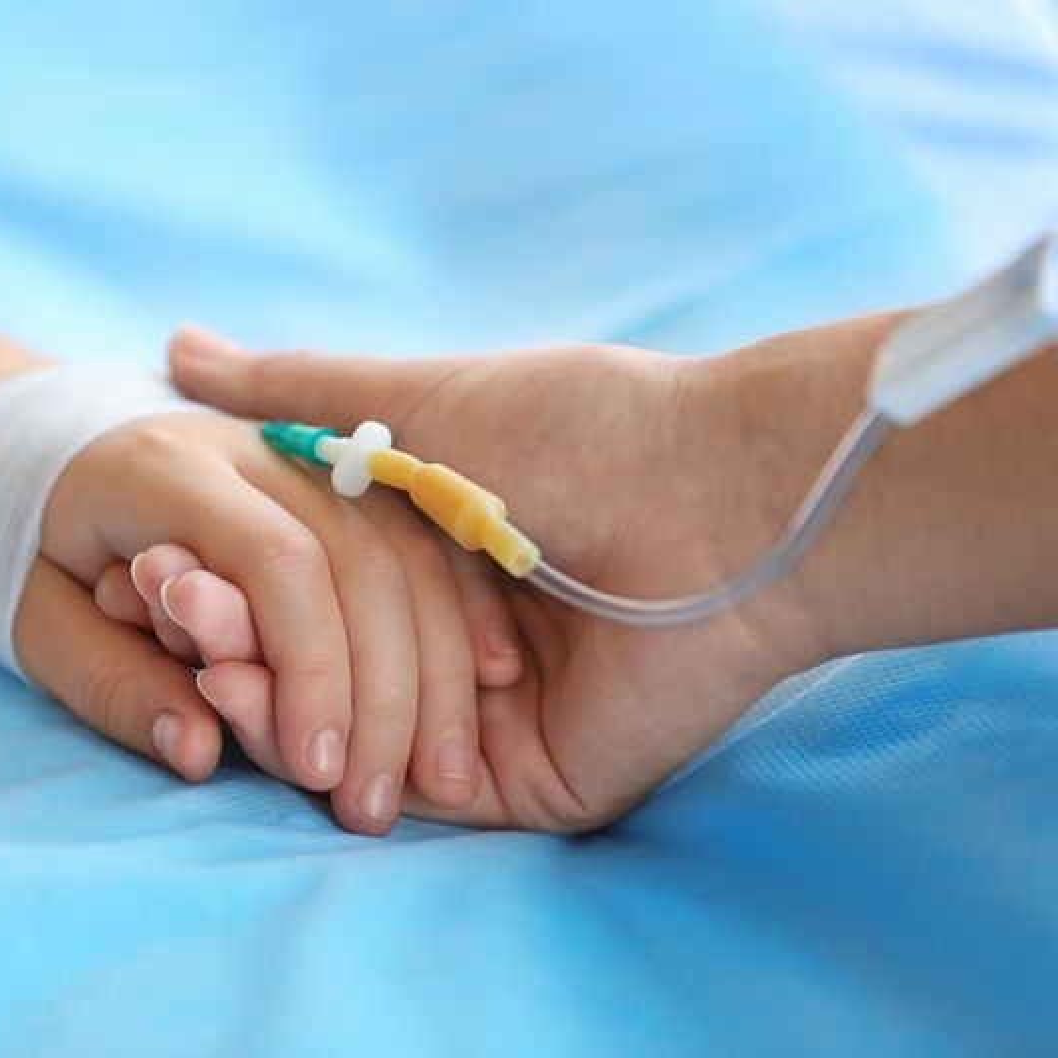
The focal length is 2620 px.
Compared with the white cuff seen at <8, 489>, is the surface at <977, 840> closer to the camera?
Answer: yes
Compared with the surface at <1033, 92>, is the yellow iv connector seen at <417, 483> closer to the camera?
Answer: yes
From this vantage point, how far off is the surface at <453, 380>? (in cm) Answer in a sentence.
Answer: The surface at <453, 380> is at a depth of 50.1 centimeters.
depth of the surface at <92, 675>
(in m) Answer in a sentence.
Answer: The surface at <92, 675> lies at roughly 0.497 meters from the camera.
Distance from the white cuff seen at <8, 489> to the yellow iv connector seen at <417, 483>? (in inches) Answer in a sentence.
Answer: The white cuff seen at <8, 489> lies at a distance from the yellow iv connector seen at <417, 483> of about 3.6 inches.
